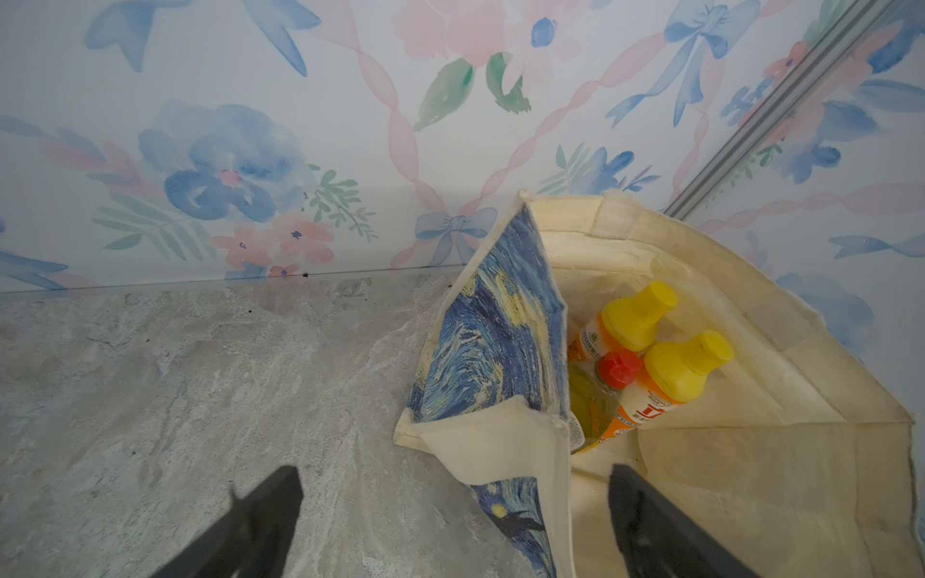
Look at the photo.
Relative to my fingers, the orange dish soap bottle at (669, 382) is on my right.
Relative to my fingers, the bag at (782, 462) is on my right.
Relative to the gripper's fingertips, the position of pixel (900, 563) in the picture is lower.
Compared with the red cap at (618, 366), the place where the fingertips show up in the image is lower.
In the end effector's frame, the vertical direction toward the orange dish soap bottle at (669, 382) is down.
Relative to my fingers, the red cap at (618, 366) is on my right.
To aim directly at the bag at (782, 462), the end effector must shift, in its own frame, down.
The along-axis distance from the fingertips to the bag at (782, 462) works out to 5 inches.
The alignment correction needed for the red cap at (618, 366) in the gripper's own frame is 6 inches to the right and 4 inches down.
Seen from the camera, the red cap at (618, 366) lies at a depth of 11 inches.
